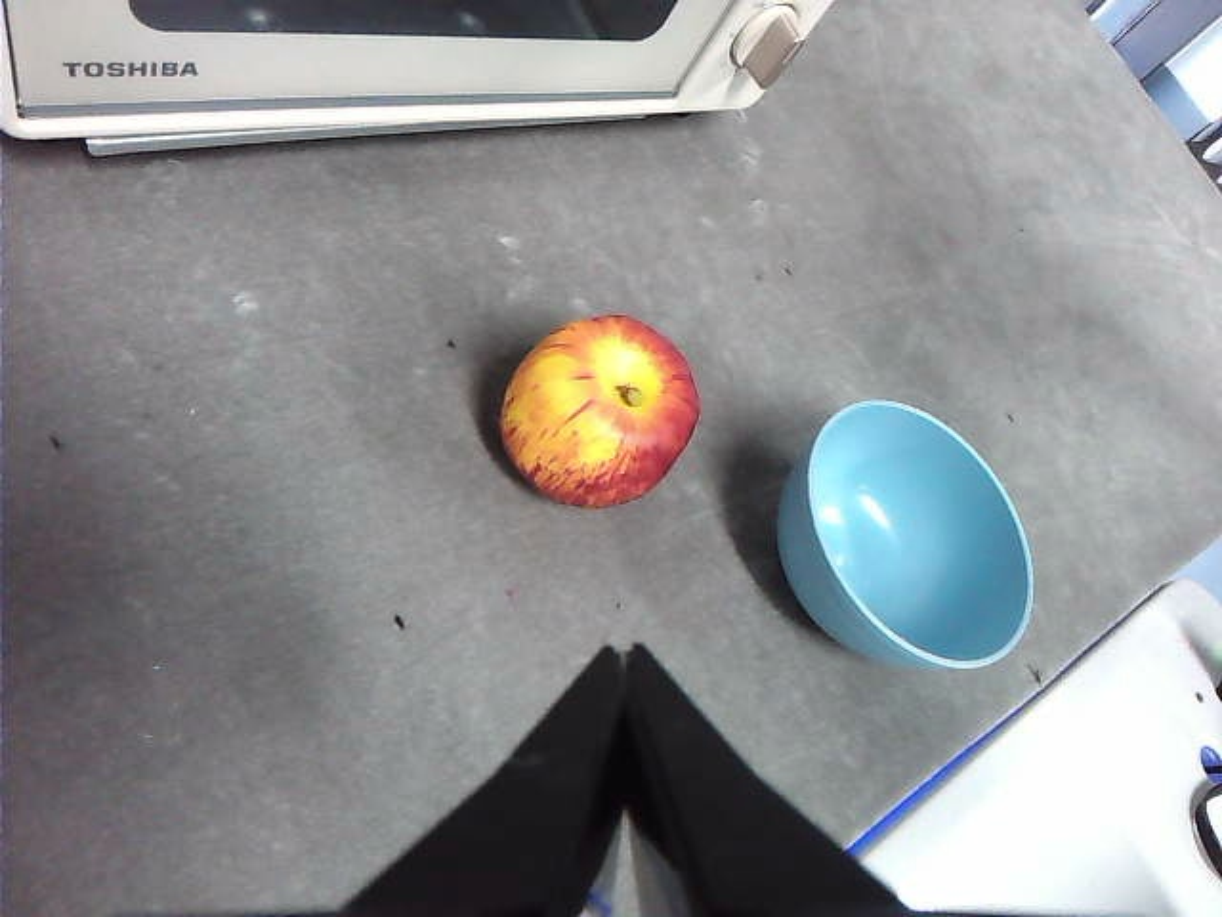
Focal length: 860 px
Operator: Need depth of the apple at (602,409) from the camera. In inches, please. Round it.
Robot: It's 12 in away.
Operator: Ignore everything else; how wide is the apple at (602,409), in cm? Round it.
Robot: 7 cm or so.
